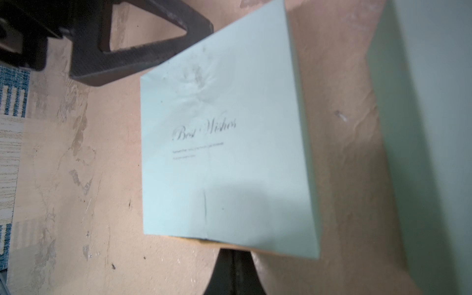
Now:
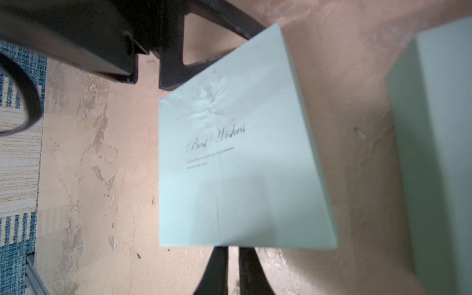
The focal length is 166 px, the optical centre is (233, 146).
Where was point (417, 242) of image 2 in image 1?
[408, 231]
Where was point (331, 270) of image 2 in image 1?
[317, 271]
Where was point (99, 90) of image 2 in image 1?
[80, 90]
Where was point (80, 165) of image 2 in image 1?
[57, 170]
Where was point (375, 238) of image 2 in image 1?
[363, 232]
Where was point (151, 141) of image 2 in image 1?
[129, 140]
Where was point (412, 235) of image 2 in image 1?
[402, 225]
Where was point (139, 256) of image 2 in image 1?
[113, 266]
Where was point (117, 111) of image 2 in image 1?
[97, 110]
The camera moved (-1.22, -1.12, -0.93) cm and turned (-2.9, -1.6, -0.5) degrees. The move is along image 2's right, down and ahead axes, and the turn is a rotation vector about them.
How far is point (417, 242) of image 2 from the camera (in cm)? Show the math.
In image 1: (408, 231)
Lens distortion: small, but non-square pixels can throw off triangulation
Depth: about 7.3 cm
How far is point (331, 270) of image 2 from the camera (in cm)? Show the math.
In image 1: (317, 271)
Lens distortion: small, but non-square pixels can throw off triangulation
Depth: about 9.6 cm
